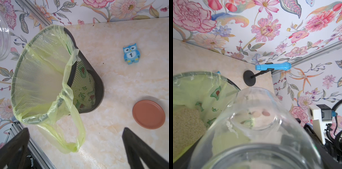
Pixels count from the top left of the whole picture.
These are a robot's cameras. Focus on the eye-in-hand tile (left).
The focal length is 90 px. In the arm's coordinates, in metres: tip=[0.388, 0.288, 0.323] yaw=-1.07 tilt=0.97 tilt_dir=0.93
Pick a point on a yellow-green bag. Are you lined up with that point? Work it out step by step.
Yellow-green bag: pixel (48, 48)
Where the gripper would land if it went straight down: (120, 125)
Gap right in the picture ~ -0.143 m
Gap up in the picture ~ 0.213 m
Picture right, in the arm's axes = (cos(yaw), sin(yaw)) = (cos(-1.07), sin(-1.07)) = (0.480, -0.877)
Picture up, in the arm's axes = (-sin(yaw), cos(yaw)) = (0.877, 0.480)
Move = gap right * picture right + gap up * picture up = -0.143 * (0.480, -0.877) + 0.213 * (0.877, 0.480) = (0.118, 0.228) m
Target = tip + move = (0.388, 0.288) + (0.118, 0.228) = (0.506, 0.516) m
Distance to move = sqrt(0.118**2 + 0.228**2) = 0.257 m
Lined up (within 0.02 m)? 0.257 >= 0.02, so no
